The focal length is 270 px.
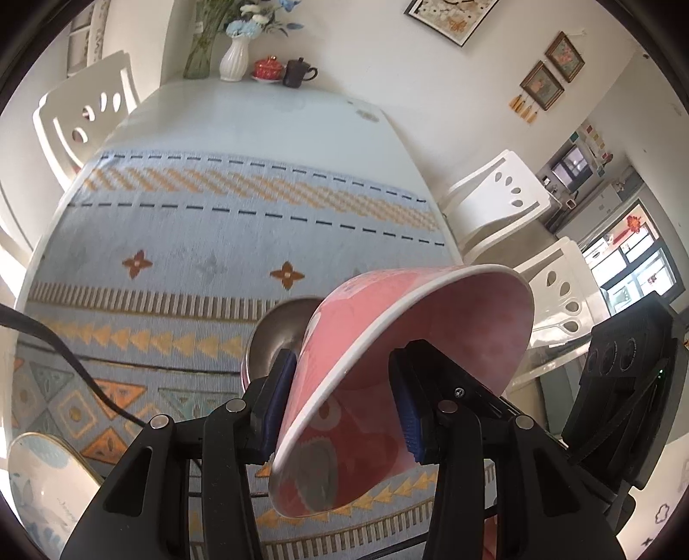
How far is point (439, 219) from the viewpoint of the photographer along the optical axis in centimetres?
55.9

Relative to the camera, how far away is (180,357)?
0.232 metres

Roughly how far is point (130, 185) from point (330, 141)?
1.454 feet

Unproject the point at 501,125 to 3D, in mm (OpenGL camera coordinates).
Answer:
(784, 796, -941)

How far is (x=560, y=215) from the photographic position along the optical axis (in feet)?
11.419

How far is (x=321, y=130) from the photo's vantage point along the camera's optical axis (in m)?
0.576

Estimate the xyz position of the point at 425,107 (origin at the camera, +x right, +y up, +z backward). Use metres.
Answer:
(0.348, 0.753, -0.882)

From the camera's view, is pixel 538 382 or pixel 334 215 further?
pixel 538 382

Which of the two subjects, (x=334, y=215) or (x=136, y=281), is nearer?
(x=136, y=281)

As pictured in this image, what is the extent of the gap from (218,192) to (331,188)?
0.204 m

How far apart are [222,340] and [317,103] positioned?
75.3 cm

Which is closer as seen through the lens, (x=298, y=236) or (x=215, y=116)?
(x=298, y=236)

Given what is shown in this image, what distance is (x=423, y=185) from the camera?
61.6 cm

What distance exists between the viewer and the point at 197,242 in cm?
30.4

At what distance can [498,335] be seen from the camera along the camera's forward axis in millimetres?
123

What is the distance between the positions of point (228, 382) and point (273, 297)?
11.5cm

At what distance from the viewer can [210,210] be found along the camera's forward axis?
0.336 metres
